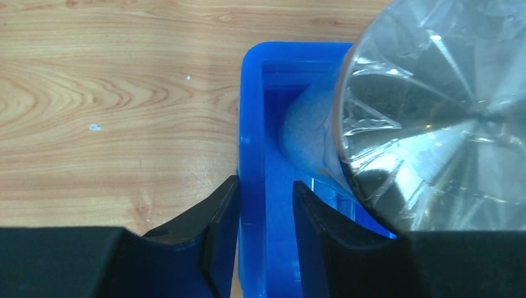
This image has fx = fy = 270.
Measured at the fingertips, my distance to the shiny silver lid at pixel (430, 108) is 9.3 cm.
